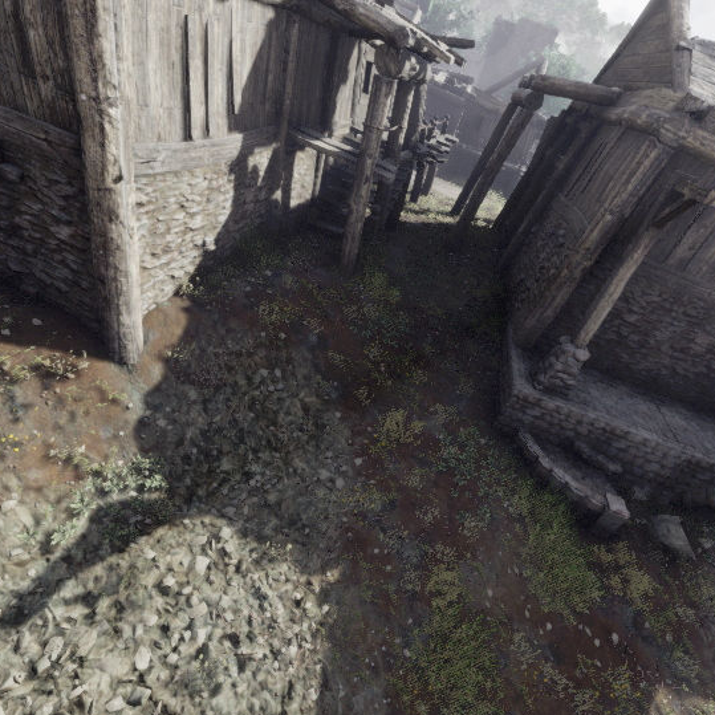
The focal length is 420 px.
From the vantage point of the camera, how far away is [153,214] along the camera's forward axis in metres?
6.89

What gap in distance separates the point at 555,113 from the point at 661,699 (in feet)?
144

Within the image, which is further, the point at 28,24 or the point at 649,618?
the point at 649,618

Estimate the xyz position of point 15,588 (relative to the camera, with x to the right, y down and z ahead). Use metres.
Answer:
(-4.11, 2.79, 5.39)

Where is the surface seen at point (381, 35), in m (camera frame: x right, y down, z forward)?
(0.49, -6.30, 8.34)

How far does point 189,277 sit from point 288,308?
6.47ft

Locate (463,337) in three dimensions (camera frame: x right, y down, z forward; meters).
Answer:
(3.02, -0.56, 11.80)

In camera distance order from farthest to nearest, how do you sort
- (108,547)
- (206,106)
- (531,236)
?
1. (531,236)
2. (206,106)
3. (108,547)

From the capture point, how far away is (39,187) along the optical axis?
6090 millimetres

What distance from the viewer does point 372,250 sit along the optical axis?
1264 cm

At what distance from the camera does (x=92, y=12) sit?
4806 mm

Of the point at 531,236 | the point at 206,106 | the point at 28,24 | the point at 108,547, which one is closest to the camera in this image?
the point at 28,24

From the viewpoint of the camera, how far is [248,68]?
7942 mm

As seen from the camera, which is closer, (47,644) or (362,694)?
(47,644)

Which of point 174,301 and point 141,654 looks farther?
point 174,301

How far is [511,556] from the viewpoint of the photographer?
299 inches

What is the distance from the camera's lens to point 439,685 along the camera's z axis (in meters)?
5.55

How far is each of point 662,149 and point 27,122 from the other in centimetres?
1052

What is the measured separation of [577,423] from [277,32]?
32.9 feet

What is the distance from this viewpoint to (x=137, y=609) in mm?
5829

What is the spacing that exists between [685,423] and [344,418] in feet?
27.6

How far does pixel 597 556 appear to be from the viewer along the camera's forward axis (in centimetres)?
789

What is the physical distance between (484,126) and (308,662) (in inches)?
1202
